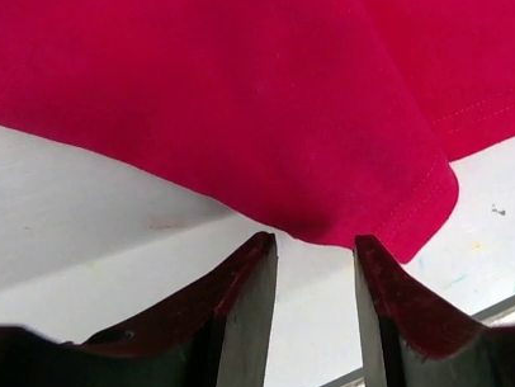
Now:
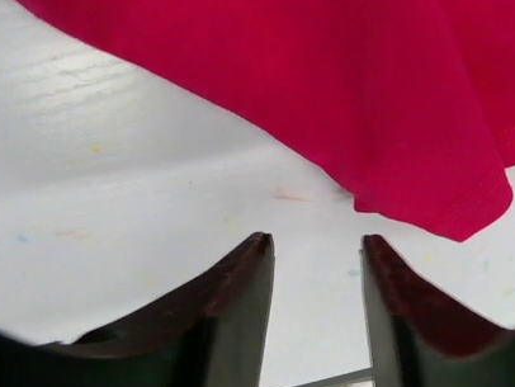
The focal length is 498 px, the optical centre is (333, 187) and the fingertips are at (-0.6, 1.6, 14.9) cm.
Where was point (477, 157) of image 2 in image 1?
[418, 156]
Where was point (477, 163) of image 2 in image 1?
[418, 161]
